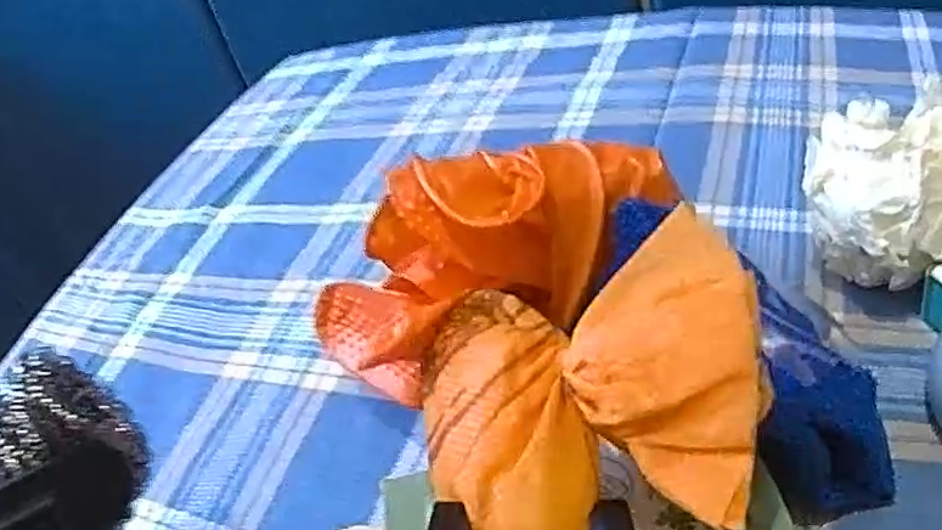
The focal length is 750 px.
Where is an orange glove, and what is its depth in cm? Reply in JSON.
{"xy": [659, 371], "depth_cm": 11.3}
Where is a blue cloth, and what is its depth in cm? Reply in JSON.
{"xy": [822, 437], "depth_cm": 14.3}
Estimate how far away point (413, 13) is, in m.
0.573
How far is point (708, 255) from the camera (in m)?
0.123
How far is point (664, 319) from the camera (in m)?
0.118
